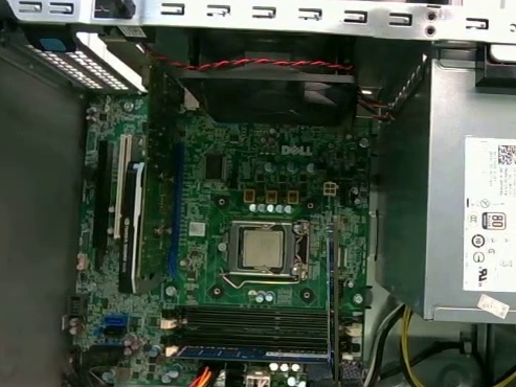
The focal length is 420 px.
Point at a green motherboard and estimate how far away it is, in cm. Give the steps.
Pixel: (247, 203)
Opposite edges: (81, 223), (367, 248)
Span in pixels = √((367 - 81)² + (248 - 223)²) = 287 px
True span ≈ 24.2 cm
Distance from the camera = focal length × true span / span in pixels = 420 × 24.2 / 287 = 35.4 cm
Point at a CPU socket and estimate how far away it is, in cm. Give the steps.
Pixel: (265, 248)
Opposite edges: (228, 250), (308, 250)
Span in pixels = 308 - 228 = 80 px
True span ≈ 6.6 cm
Distance from the camera = focal length × true span / span in pixels = 420 × 6.6 / 80 = 34.6 cm
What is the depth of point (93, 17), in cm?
19.8
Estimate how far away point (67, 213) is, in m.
0.336
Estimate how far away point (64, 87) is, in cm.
32.6
